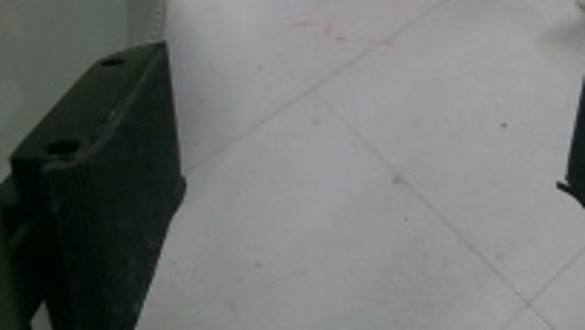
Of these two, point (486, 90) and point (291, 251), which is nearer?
point (291, 251)

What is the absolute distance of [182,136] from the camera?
19.4cm

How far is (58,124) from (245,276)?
0.094 meters

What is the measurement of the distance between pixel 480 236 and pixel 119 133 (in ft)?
0.388

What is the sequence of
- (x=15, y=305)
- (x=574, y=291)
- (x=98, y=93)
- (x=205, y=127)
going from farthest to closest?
1. (x=205, y=127)
2. (x=574, y=291)
3. (x=98, y=93)
4. (x=15, y=305)

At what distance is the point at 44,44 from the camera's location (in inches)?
8.38

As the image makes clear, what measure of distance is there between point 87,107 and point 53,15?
0.147 metres

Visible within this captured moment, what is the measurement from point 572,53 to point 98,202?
0.176 m

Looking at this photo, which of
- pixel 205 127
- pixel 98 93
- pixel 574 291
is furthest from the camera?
pixel 205 127

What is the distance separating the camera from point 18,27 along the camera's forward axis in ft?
0.712

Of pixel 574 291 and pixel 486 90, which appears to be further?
pixel 486 90

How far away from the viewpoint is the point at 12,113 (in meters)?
0.200

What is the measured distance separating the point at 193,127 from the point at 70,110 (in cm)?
10.7

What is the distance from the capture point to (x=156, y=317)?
166mm

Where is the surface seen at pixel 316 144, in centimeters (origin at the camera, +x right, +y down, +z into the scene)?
(0.8, -0.6, 19.0)

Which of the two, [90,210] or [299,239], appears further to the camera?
[299,239]

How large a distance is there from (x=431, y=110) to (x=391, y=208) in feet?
0.121

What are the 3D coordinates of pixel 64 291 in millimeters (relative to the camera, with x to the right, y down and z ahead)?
(-29, 16, 82)

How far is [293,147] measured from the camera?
0.622ft

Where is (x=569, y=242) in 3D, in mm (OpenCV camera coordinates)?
(77, 22, 169)

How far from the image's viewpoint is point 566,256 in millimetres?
167

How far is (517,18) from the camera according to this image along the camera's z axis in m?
0.210

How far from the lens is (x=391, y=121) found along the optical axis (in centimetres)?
19.2
